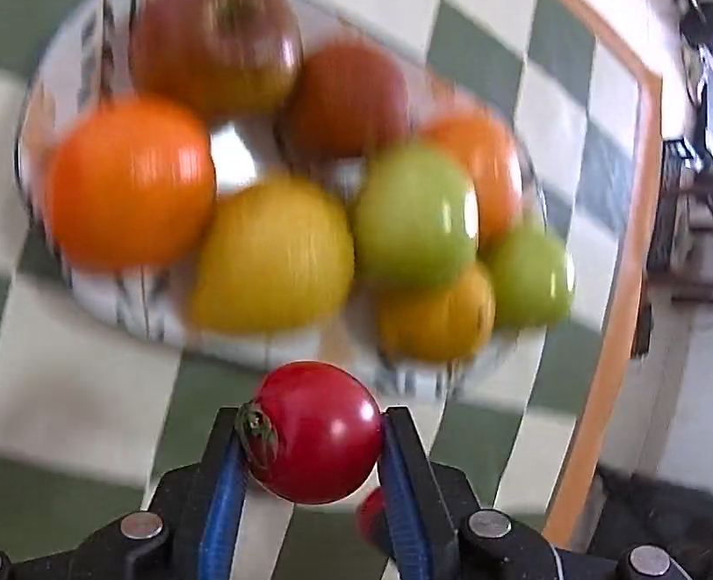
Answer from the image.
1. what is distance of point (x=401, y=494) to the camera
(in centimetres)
About 9.1 cm.
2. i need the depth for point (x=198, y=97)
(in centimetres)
About 15.3 cm.
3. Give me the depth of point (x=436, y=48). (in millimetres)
About 263 mm.
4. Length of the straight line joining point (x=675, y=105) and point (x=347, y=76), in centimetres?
About 238.3 cm.
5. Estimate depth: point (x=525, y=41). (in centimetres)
About 30.3 cm.
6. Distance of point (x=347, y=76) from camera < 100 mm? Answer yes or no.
No.
